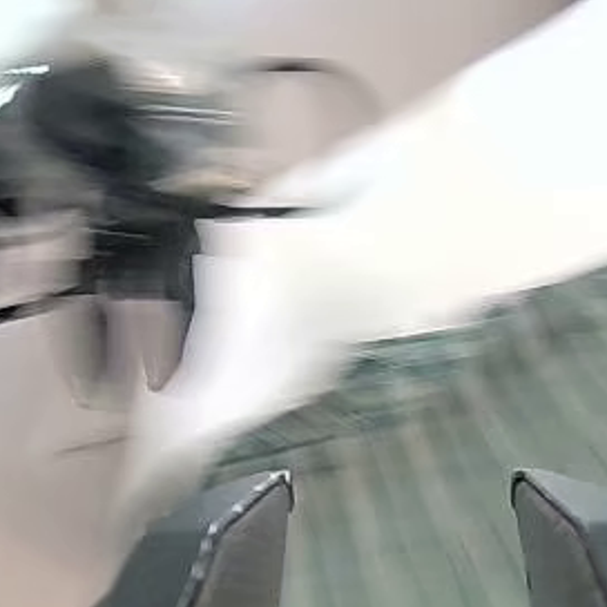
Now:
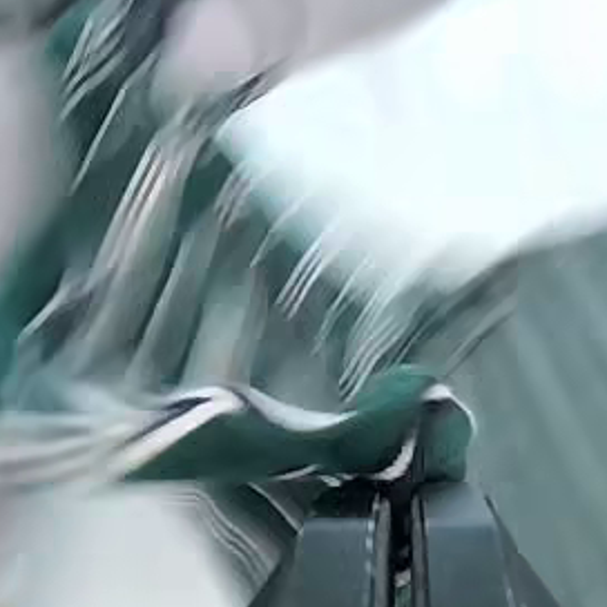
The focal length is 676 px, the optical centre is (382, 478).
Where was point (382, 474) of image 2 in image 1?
moved
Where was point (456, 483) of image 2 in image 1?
on the gripper
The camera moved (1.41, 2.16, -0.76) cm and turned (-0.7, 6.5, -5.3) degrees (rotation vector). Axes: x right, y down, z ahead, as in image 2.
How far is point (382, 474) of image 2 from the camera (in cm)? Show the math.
Match in image 1: it moved, so can't triangulate
Depth by eye ≈ 8.8 cm
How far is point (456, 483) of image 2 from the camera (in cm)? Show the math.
Match in image 1: it moves with the camera, so can't triangulate
Depth by eye ≈ 8.6 cm
